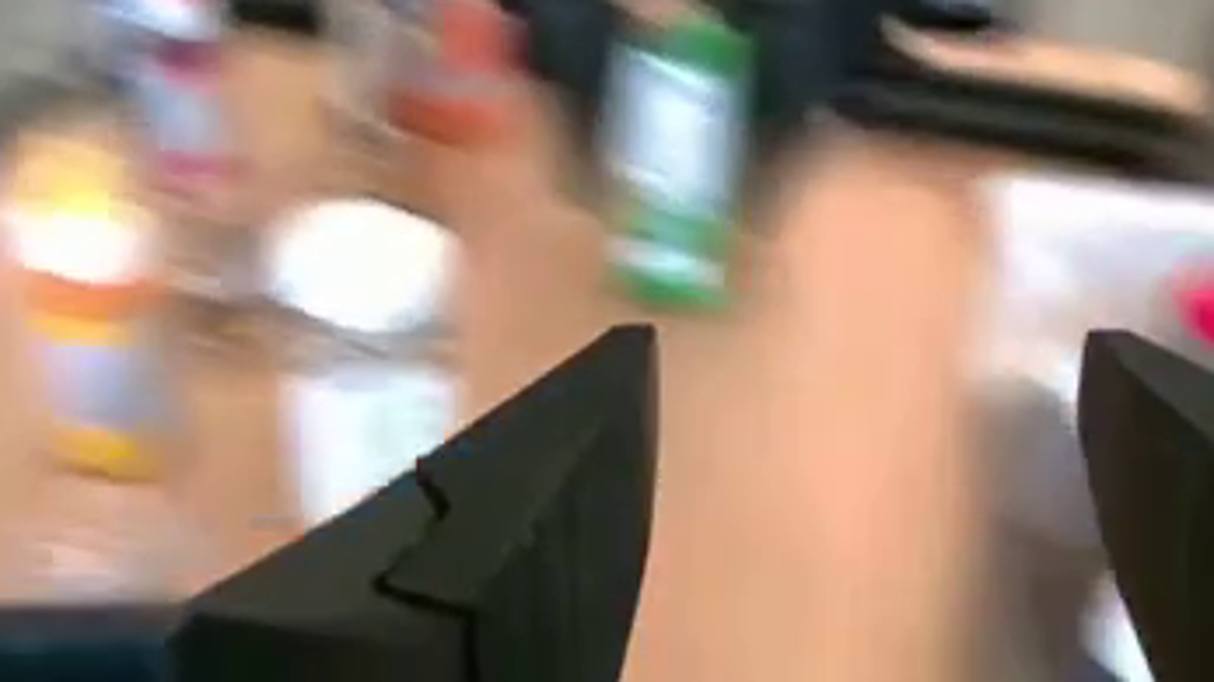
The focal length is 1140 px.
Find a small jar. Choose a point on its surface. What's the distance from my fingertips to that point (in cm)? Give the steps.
Where the fingertips would meet: pixel (884, 378), depth: about 10.9 cm
Small jar: pixel (355, 257), depth: about 33.2 cm
Ahead = object depth - fingertip depth = 33.2 - 10.9 = 22.3 cm
Right of the fingertips: about -13.3 cm
Down from the fingertips: about 0.3 cm
Distance = sqrt(ahead^2 + right^2 + down^2) = sqrt(22.3^2 + (-13.3)^2 + 0.3^2) = 26.0 cm
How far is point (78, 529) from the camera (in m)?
0.362
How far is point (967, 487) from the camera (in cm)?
43.8
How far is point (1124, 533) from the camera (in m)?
0.095
